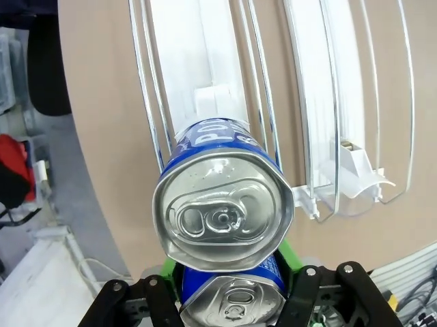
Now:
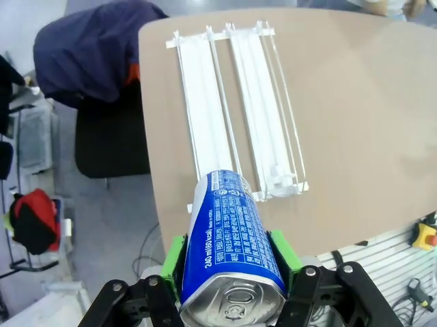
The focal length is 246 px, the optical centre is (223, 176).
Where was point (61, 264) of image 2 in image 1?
[43, 210]
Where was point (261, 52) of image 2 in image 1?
out of view
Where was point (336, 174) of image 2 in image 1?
[426, 156]
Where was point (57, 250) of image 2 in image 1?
[34, 199]
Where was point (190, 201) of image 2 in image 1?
hidden
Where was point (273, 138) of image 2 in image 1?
[343, 81]
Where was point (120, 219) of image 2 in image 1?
hidden
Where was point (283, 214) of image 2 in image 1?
[336, 223]
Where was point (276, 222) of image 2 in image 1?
[324, 236]
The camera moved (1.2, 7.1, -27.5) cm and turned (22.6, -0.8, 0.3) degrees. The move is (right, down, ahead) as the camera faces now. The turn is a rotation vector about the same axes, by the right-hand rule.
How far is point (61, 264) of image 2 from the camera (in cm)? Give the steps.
In image 1: (43, 210)
Lens distortion: too large to triangulate
Depth ≈ 133.1 cm
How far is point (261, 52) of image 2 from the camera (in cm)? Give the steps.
In image 1: out of view, so can't triangulate
Depth ≈ 49.9 cm
